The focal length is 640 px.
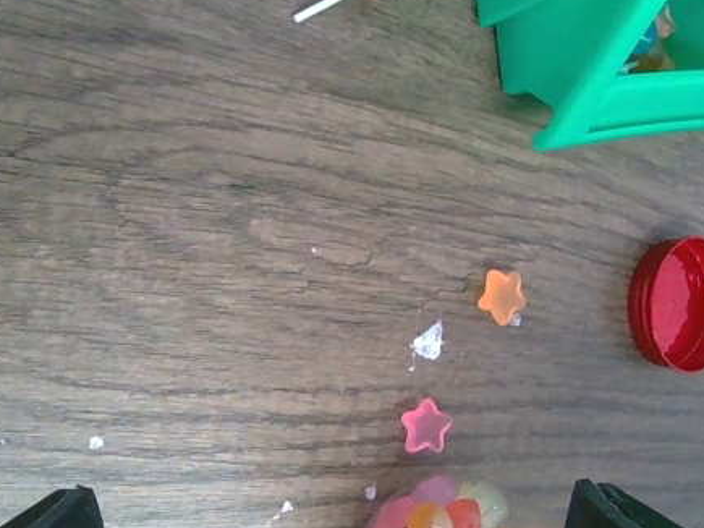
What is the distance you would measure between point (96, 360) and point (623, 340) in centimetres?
23.1

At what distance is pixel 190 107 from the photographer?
197 millimetres

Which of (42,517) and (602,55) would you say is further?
(602,55)

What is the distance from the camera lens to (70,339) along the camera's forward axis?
0.589ft

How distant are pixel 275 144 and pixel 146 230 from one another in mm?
51

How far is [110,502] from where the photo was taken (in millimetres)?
184

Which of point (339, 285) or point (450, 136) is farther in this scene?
point (450, 136)

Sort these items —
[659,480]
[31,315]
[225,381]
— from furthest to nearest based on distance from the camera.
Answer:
1. [659,480]
2. [225,381]
3. [31,315]

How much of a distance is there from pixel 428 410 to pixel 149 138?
0.14 m

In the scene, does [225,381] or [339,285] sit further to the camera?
[339,285]

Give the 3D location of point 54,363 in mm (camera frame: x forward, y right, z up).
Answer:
(177, -85, -28)

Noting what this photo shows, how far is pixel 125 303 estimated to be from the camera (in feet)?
0.61

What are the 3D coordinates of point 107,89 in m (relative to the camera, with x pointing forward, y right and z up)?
(0.185, -0.071, 0.051)

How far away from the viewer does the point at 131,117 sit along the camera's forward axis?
188 mm

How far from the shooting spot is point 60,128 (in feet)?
0.58

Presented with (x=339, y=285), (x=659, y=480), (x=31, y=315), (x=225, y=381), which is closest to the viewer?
(x=31, y=315)

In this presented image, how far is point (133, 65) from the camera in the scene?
18.8 cm

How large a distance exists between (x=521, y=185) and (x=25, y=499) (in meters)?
0.21

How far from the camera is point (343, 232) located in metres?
0.22

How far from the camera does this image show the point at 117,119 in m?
0.19

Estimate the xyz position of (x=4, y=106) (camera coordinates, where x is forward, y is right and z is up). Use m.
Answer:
(0.171, -0.095, 0.043)

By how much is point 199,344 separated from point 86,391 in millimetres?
36

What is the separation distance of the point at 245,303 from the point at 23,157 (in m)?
0.08
